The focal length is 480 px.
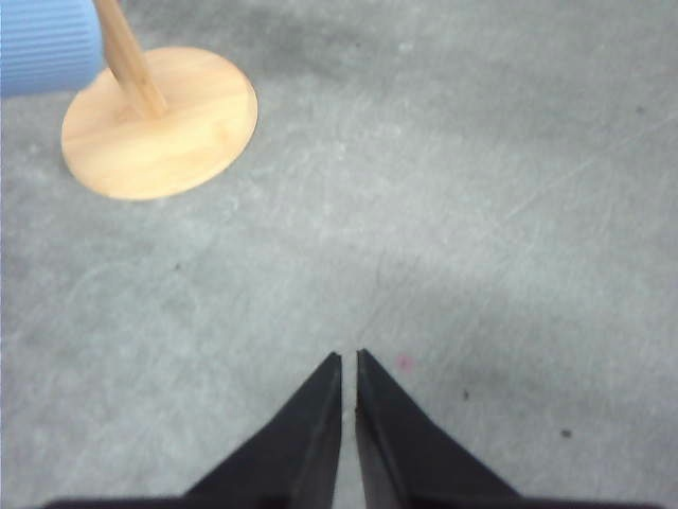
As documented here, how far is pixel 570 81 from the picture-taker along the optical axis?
0.375 m

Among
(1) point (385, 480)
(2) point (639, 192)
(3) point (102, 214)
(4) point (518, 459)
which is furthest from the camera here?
(3) point (102, 214)

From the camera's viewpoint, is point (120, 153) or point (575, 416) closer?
point (575, 416)

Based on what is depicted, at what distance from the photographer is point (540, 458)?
0.804 feet

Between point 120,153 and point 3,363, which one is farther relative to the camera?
point 120,153

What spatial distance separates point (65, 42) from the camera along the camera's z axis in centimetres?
24.1

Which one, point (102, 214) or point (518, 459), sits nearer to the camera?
point (518, 459)

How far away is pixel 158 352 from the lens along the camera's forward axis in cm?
28.7

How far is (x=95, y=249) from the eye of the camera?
1.069 feet

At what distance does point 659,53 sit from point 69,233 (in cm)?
46.9

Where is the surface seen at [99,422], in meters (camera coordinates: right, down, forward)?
(-0.139, 0.094, 0.269)

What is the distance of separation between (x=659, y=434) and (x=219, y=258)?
0.885 ft

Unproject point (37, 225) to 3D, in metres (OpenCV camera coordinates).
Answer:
(-0.219, -0.020, 0.340)

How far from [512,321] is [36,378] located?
0.282m

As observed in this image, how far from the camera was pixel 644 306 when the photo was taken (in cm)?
28.1

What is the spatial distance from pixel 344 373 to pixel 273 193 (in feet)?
0.457

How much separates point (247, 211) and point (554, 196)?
209 millimetres

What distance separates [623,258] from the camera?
0.973ft

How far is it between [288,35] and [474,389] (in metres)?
0.334

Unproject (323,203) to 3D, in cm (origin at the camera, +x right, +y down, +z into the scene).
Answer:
(-1.7, -3.5, 33.3)

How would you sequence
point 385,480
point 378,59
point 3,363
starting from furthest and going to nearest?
point 378,59 > point 3,363 > point 385,480

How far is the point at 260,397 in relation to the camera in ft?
0.884

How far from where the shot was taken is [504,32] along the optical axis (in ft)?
1.340
